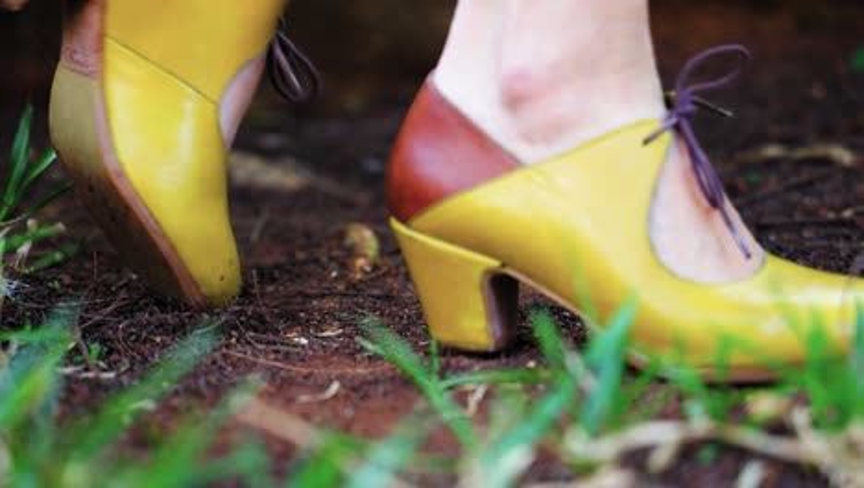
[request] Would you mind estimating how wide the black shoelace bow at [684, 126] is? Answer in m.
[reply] About 0.037 m.
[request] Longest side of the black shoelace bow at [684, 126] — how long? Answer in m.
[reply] About 0.091 m.
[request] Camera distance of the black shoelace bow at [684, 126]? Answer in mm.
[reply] About 841 mm.
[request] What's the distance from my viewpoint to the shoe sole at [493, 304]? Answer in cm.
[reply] About 84.8 cm.
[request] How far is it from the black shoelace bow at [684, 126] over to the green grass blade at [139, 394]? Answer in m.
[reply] About 0.269 m.
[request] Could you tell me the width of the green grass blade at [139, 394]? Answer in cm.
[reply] About 0.7 cm.
